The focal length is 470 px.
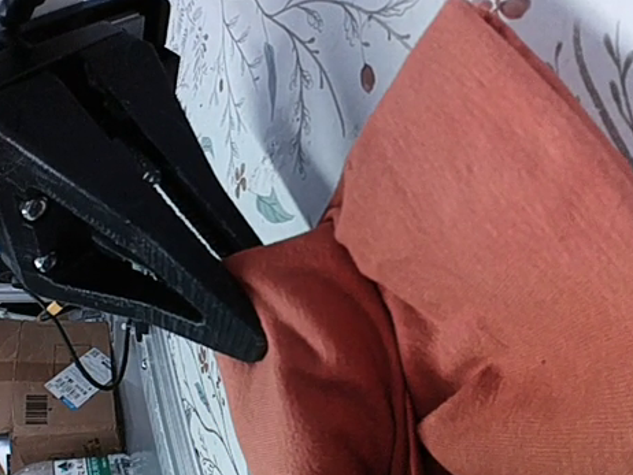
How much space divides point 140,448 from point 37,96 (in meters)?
0.529

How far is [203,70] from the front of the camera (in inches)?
9.95

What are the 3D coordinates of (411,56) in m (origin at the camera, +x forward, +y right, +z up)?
(0.074, 0.016, 0.031)

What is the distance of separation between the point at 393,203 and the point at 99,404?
77.9 cm

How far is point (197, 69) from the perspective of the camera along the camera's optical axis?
26.4 cm

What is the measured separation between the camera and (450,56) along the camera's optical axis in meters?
0.068

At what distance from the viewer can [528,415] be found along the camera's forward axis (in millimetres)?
60

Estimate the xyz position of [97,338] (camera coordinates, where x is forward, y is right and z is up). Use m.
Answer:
(0.812, -0.419, -0.190)

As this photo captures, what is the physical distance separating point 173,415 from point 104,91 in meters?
0.274

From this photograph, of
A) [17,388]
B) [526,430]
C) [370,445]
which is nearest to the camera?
[526,430]

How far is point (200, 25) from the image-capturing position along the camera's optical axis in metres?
0.269

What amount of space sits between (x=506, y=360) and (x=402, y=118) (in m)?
0.043

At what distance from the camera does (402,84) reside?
0.249 ft

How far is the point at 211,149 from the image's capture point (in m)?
0.229

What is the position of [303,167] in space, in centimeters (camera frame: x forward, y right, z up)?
(14.1, -0.4, 2.1)

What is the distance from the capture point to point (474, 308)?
0.234ft

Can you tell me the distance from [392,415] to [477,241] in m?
0.038

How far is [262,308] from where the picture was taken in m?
0.094

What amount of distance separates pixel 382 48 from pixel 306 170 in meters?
0.045

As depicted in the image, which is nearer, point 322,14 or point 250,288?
point 250,288

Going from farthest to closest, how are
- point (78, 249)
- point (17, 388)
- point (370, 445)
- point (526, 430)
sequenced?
point (17, 388) → point (78, 249) → point (370, 445) → point (526, 430)

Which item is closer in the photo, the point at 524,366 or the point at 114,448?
the point at 524,366

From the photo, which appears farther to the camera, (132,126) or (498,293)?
(132,126)
